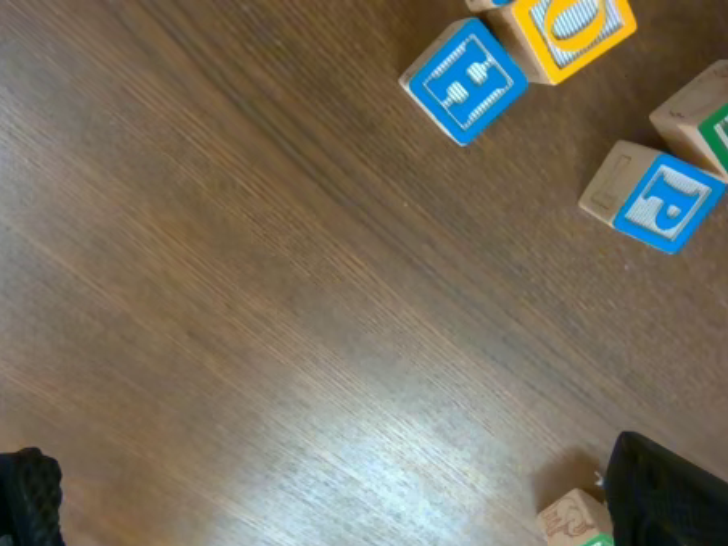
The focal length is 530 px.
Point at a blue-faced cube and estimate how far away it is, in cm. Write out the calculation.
Position in the image: (464, 81)
Edges: (432, 44), (498, 115)
Apparent size = √((498 − 432)² + (115 − 44)²) = 97 px
True size ≈ 3.3 cm
Depth = focal length × true size / apparent size = 530 × 3.3 / 97 = 18.0 cm
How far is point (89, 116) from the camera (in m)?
0.21
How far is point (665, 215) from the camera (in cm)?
19.1
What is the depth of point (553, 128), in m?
0.21
